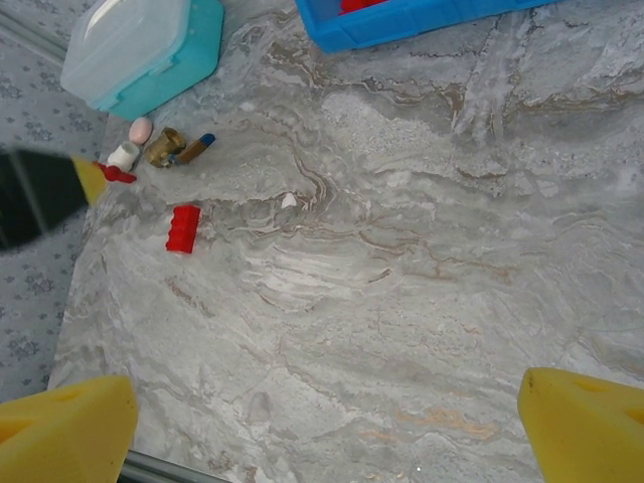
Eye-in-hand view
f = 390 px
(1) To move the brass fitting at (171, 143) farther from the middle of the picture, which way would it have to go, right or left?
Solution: Left
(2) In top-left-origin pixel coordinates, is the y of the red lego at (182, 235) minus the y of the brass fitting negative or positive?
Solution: Positive
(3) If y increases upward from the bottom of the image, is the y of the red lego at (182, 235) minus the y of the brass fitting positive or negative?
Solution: Negative
